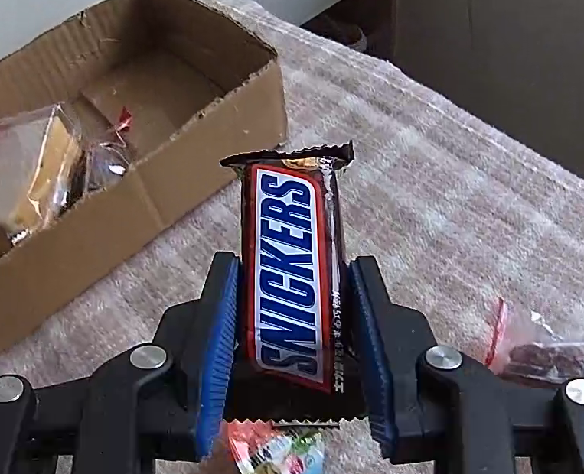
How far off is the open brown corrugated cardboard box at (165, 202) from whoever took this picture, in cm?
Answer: 24.5 cm
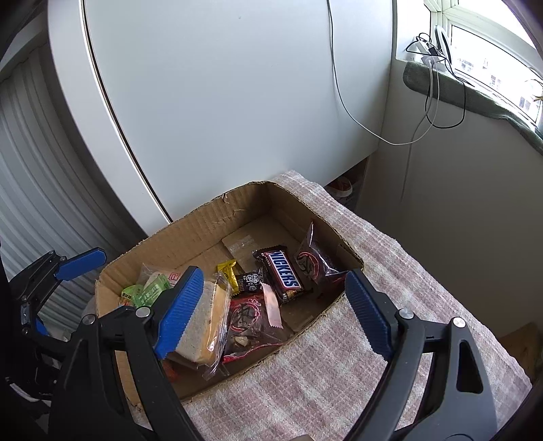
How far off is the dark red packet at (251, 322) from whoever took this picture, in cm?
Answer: 16.6 cm
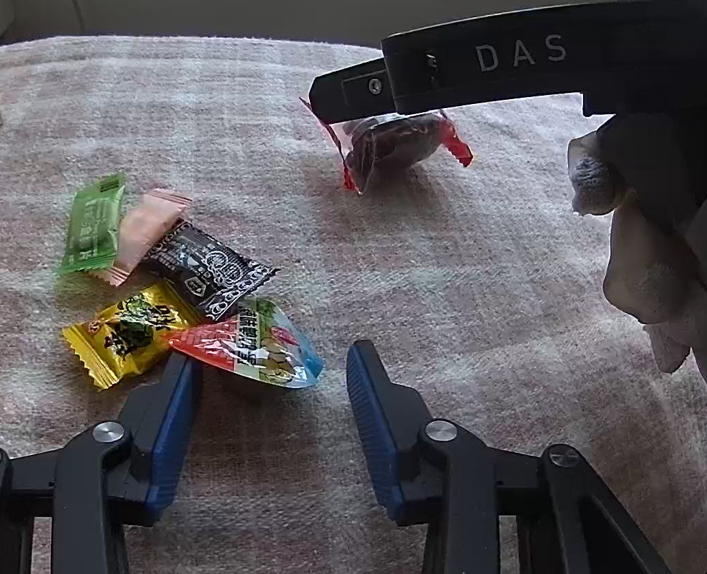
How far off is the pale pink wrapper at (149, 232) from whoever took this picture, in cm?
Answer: 13.9 cm
